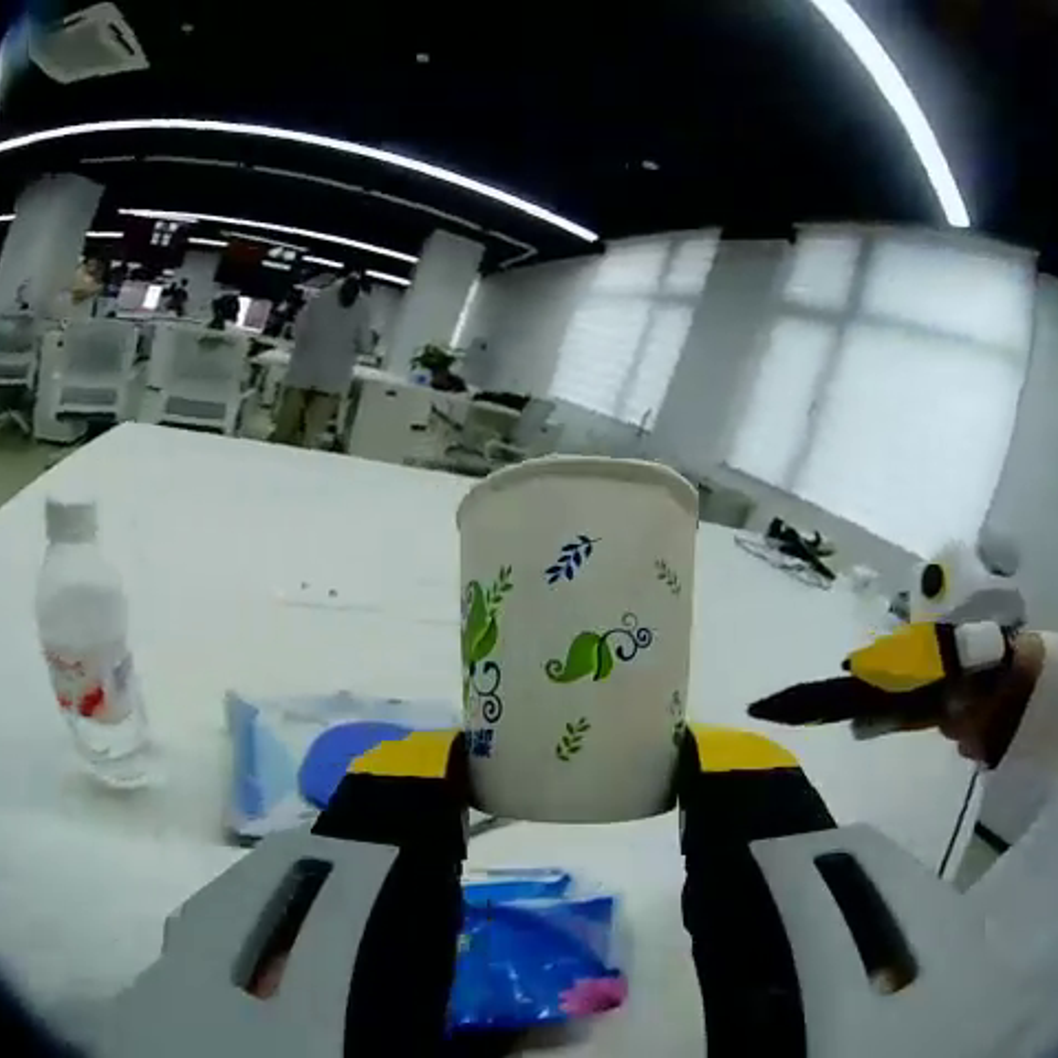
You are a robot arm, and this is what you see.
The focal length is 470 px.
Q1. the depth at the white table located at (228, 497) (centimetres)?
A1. about 54.6 cm

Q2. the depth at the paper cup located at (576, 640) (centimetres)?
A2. about 8.8 cm

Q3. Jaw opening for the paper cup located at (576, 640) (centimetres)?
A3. about 5.0 cm

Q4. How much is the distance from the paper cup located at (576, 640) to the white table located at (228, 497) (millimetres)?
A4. about 683 mm

